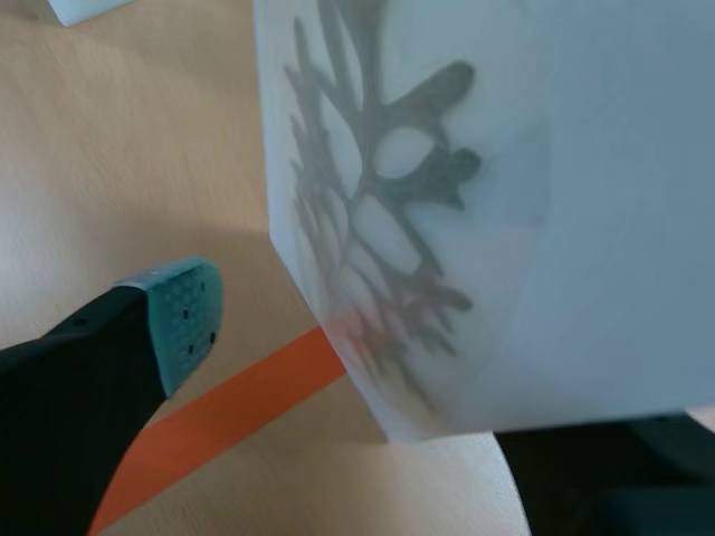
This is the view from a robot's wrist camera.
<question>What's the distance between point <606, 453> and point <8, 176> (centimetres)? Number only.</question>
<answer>22.8</answer>
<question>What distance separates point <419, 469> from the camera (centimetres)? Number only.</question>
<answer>15.2</answer>
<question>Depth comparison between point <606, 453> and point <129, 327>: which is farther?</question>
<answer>point <129, 327></answer>
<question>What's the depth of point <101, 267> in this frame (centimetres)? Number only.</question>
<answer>16.9</answer>
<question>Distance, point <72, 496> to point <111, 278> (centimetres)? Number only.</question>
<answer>10.2</answer>
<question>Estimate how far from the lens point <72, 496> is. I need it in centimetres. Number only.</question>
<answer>8.3</answer>
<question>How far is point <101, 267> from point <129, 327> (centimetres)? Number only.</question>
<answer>8.9</answer>
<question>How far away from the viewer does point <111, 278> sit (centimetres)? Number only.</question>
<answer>16.7</answer>
